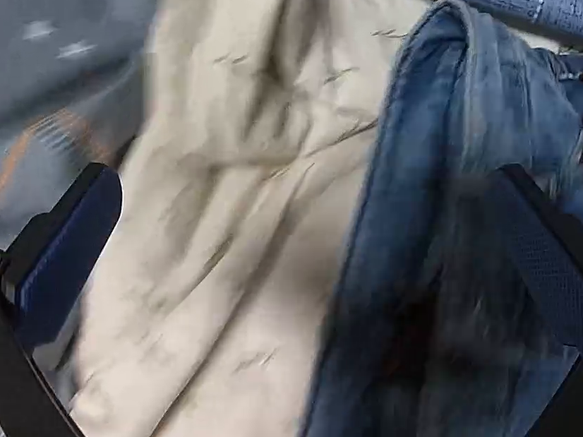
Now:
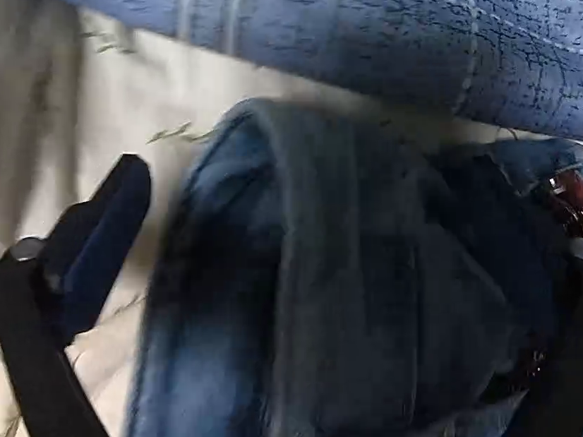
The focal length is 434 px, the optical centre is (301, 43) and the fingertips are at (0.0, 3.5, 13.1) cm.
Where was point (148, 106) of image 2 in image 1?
[368, 18]
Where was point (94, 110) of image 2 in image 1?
[337, 18]
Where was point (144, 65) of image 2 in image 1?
out of view
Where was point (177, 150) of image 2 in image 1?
[388, 39]
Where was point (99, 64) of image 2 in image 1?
out of view
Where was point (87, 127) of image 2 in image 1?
[335, 26]
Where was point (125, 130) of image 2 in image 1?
[356, 29]
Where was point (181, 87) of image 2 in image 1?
[385, 10]
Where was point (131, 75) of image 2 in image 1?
[356, 3]
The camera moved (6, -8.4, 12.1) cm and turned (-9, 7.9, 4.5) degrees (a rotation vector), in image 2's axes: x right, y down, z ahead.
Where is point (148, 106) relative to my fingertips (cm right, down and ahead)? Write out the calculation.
Same point in image 1: (368, 18)
Lens distortion: small
Without the rotation = (368, 18) rotated by (9, -7.9, -4.5) degrees = (303, -54)
Parallax in y = -54 − 106 = -160 px
Pixels from centre = -54 − 43 = -97 px
Depth = (focal length × move down − pixels from centre × move ahead) / parallax = (434 × (-8.4) − (-97) × 12.1) / (-160) = (-3645.6 − (-1173.7)) / (-160) = -2471.9 / (-160) = 15.4 cm
Right of the camera ≈ -5.8 cm
Down from the camera ≈ 2.4 cm
Offset = (right, down, depth) − fingertips = (-5.8, 2.4, 15.4) − (0.0, 3.5, 13.1) = (-5.8, -1.1, 2.3) cm
Would closing now pinch that exact spot? no
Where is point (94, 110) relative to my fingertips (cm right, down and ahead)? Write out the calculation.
Same point in image 1: (337, 18)
Lens distortion: too large to triangulate
Depth ≈ 14.1 cm
Right of the camera ≈ -7.4 cm
Down from the camera ≈ 2.4 cm
Offset = (right, down, depth) − fingertips = (-7.4, 2.4, 14.1) − (0.0, 3.5, 13.1) = (-7.4, -1.1, 1.0) cm
Would closing now pinch that exact spot? no
